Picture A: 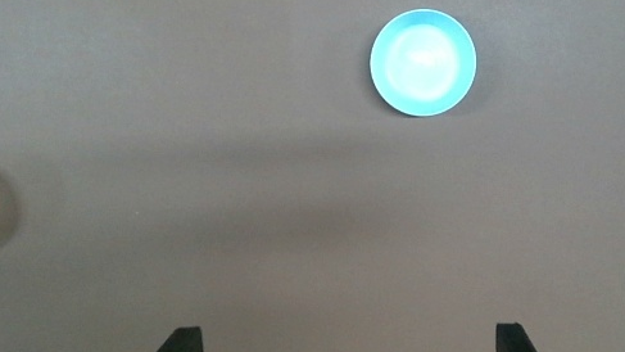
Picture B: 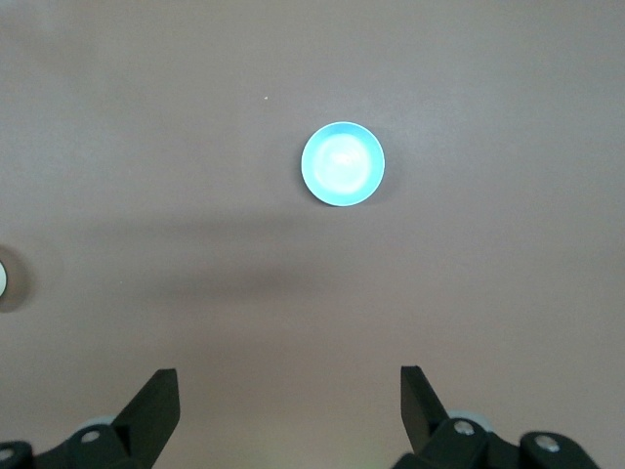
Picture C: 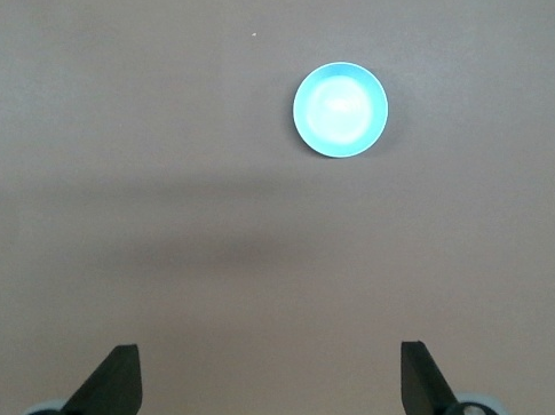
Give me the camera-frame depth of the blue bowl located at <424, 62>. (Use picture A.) 0.595 m
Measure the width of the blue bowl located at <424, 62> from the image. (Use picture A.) 0.125 m
